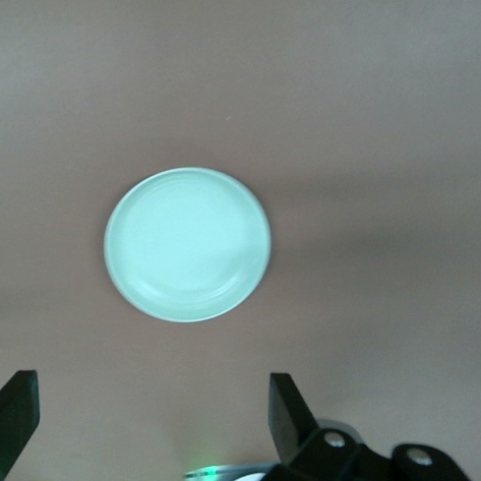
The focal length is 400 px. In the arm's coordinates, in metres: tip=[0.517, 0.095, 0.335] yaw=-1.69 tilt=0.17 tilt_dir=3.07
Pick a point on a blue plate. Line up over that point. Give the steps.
Blue plate: at (188, 237)
Going straight down, the gripper lands at: (168, 210)
Gap right in the picture ≈ 0.024 m
Gap up in the picture ≈ -0.035 m
Picture right, in the arm's axes = (cos(yaw), sin(yaw)) = (cos(-1.69), sin(-1.69)) = (-0.119, -0.993)
Picture up, in the arm's axes = (-sin(yaw), cos(yaw)) = (0.993, -0.119)
Move = gap right × picture right + gap up × picture up = 0.024 × (-0.119, -0.993) + (-0.035) × (0.993, -0.119) = (-0.038, -0.020) m
Goal = tip + move = (0.517, 0.095) + (-0.038, -0.020) = (0.479, 0.075) m
Length of the move = √((-0.038)² + (-0.020)²) = 0.043 m
Already lined up (within 0.02 m)? 0.043 ≥ 0.02, so no
